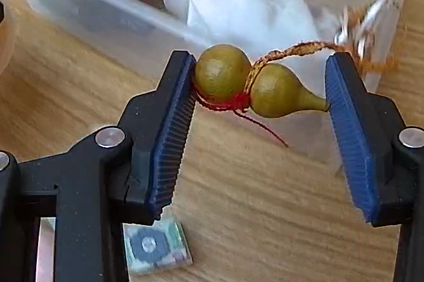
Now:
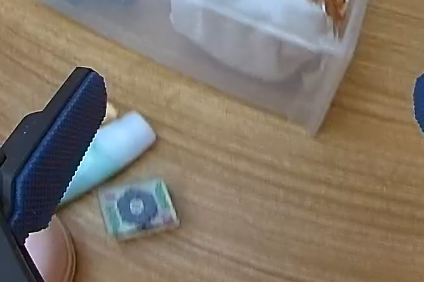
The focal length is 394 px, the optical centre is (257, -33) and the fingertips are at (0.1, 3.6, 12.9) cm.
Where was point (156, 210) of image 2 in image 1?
[168, 249]
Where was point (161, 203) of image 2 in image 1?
[173, 242]
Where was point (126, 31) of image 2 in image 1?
[144, 60]
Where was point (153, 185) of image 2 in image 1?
[166, 225]
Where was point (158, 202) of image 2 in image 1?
[170, 241]
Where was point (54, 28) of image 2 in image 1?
[72, 55]
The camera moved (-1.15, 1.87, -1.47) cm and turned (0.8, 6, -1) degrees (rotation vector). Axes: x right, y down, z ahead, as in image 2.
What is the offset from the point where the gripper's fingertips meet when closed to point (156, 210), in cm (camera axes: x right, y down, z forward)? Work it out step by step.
Match in image 1: (168, 249)
Lens distortion: too large to triangulate
Depth: about 14.9 cm
Right of the camera: about -4.5 cm
Down from the camera: about 11.0 cm
From the fingertips = (right, down, depth) - fingertips = (-4.5, 11.0, 14.9) - (0.1, 3.6, 12.9) = (-4.6, 7.4, 2.0) cm
Between the fingers? no
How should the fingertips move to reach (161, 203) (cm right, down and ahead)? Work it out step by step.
Match in image 1: (173, 242)
Lens distortion: too large to triangulate
Depth: about 15.3 cm
Right of the camera: about -4.4 cm
Down from the camera: about 10.8 cm
From the fingertips = (right, down, depth) - fingertips = (-4.4, 10.8, 15.3) - (0.1, 3.6, 12.9) = (-4.5, 7.2, 2.4) cm
Between the fingers? no
